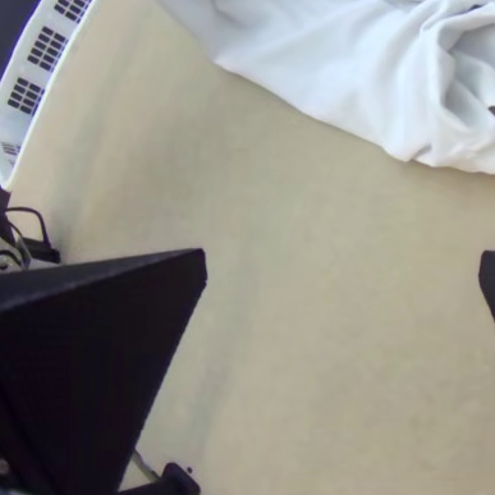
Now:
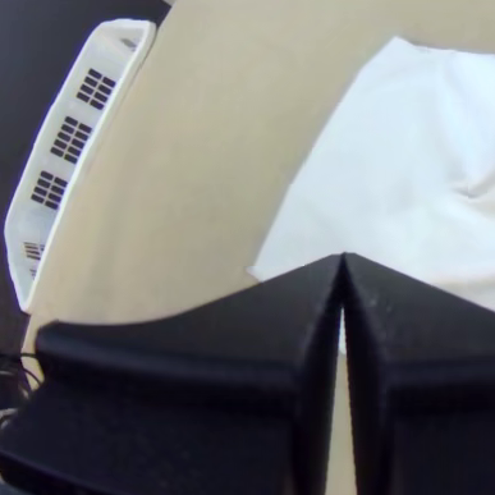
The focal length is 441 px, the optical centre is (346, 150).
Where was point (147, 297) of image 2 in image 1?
[132, 123]
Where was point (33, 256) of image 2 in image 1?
[10, 152]
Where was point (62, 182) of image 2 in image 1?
[36, 87]
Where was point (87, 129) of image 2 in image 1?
[61, 39]
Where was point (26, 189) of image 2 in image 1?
[3, 96]
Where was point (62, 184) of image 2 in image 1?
[35, 90]
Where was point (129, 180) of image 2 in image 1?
[116, 45]
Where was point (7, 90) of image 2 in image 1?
out of view
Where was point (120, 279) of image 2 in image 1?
[107, 120]
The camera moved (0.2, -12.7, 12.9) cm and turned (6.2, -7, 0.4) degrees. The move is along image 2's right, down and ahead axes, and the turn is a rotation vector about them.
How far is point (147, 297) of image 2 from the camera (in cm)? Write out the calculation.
Same point in image 1: (132, 123)
Lens distortion: too large to triangulate
Depth ~ 40.5 cm
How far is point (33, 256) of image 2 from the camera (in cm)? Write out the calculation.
Same point in image 1: (10, 152)
Lens distortion: too large to triangulate
Depth ~ 75.7 cm
